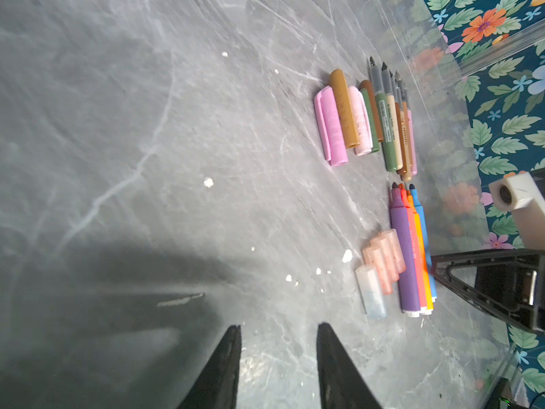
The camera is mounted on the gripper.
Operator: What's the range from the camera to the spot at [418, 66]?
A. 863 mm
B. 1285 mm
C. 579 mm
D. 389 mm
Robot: D
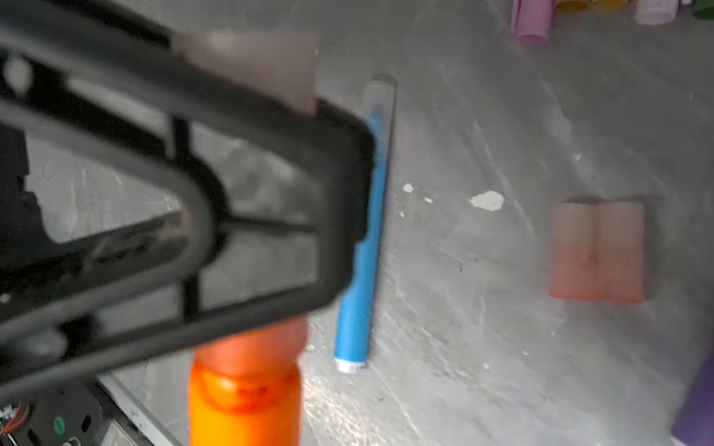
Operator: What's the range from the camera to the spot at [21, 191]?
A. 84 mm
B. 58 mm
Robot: A
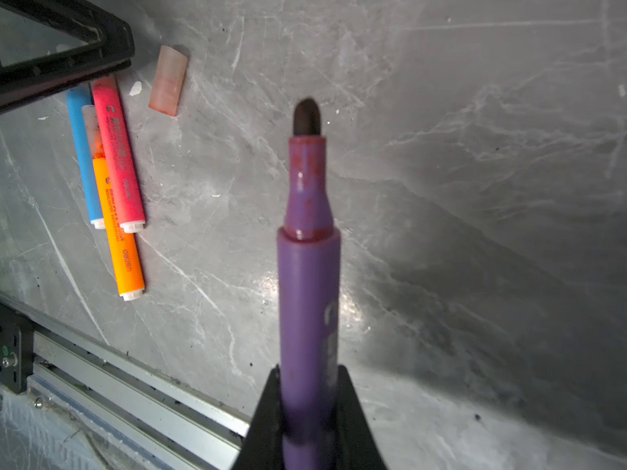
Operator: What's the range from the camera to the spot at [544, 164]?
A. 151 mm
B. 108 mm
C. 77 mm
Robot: B
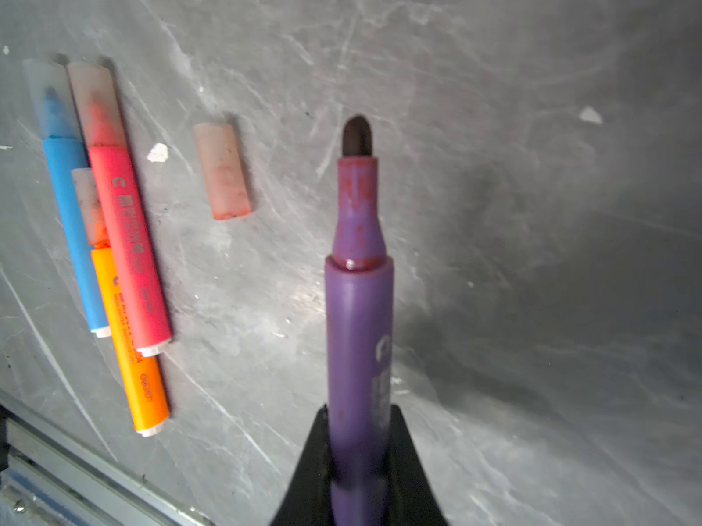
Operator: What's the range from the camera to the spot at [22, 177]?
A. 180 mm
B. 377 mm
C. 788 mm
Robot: A
